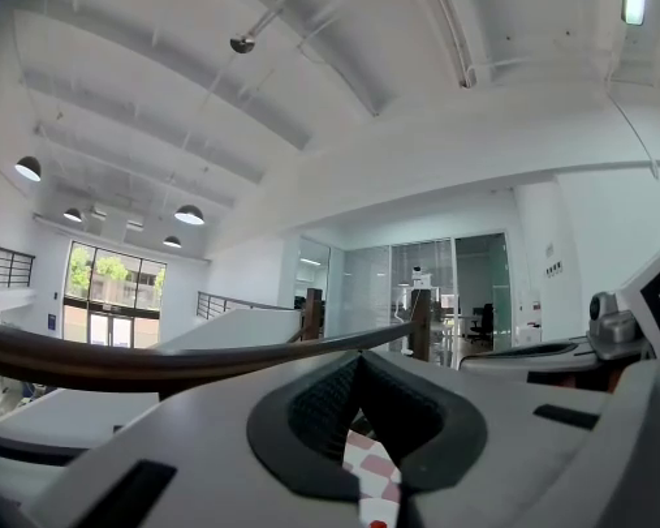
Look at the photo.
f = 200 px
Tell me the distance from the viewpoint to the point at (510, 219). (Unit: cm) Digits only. 243.6
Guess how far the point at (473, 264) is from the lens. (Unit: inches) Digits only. 148.2
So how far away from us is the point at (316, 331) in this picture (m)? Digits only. 2.437
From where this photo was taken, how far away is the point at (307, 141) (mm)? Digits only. 3259
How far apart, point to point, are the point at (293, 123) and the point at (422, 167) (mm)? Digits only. 2407
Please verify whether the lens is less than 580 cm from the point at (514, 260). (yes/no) Yes.
